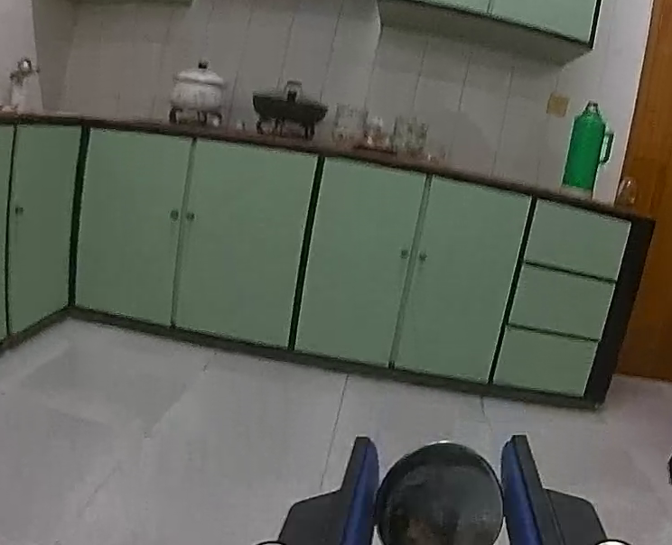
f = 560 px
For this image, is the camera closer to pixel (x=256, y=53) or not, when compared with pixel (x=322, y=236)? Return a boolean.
false

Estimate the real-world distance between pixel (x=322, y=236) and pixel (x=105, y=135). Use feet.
approximately 3.0 feet

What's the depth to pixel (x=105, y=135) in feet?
approximately 6.3 feet

